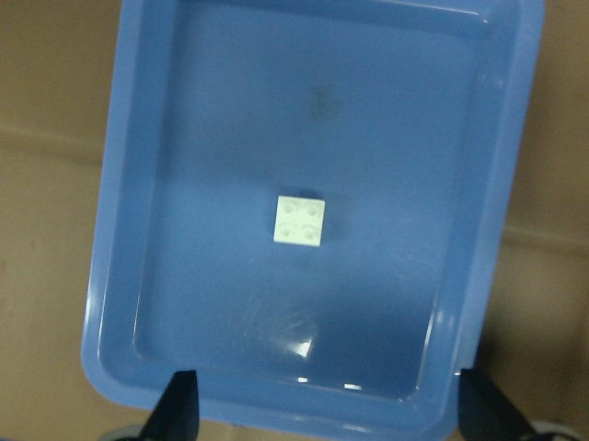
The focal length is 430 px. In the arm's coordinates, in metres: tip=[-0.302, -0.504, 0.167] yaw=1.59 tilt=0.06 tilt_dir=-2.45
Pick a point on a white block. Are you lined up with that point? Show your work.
White block: pixel (299, 215)
Going straight down, the gripper lands at: (321, 282)
Gap right in the picture ≈ -0.016 m
Gap up in the picture ≈ 0.054 m
Picture right, in the arm's axes = (cos(yaw), sin(yaw)) = (cos(1.59), sin(1.59)) = (-0.019, 1.000)
Picture up, in the arm's axes = (-sin(yaw), cos(yaw)) = (-1.000, -0.019)
Move = gap right * picture right + gap up * picture up = -0.016 * (-0.019, 1.000) + 0.054 * (-1.000, -0.019) = (-0.054, -0.017) m
Goal = tip + move = (-0.302, -0.504) + (-0.054, -0.017) = (-0.356, -0.521) m
Distance to move = sqrt((-0.054)^2 + (-0.017)^2) = 0.057 m
Lined up (within 0.02 m)? 0.057 >= 0.02, so no
